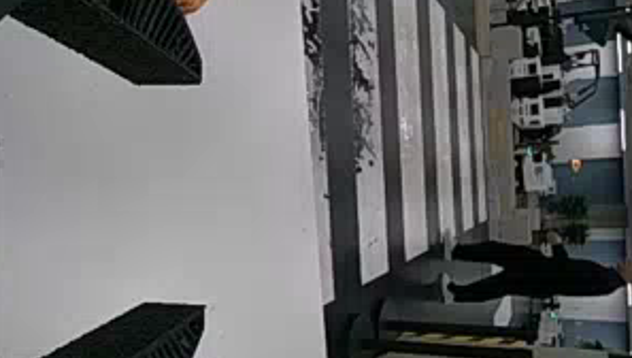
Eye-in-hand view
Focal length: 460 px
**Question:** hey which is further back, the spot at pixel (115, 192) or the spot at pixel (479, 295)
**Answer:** The spot at pixel (479, 295)

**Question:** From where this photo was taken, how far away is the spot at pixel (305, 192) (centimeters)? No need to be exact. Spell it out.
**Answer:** Sixty-three centimetres

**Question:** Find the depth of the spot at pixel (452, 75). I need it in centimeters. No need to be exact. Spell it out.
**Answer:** Four hundred sixty-seven centimetres

